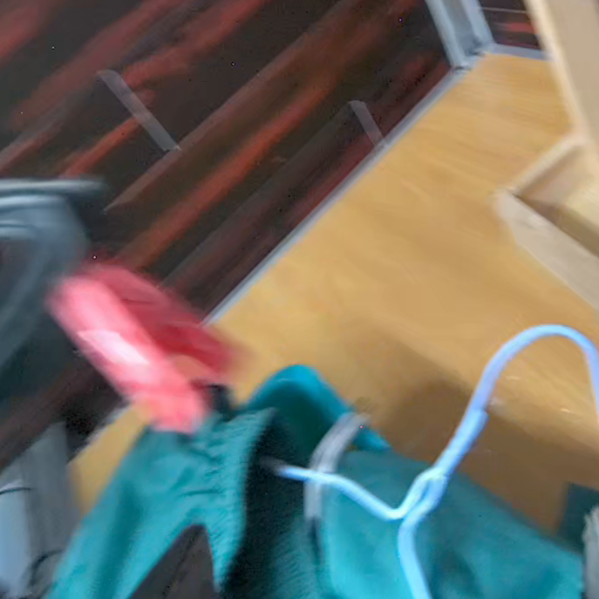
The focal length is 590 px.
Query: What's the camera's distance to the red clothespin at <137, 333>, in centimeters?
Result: 13.6 cm
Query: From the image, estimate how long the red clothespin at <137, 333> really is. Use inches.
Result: 1.8 in
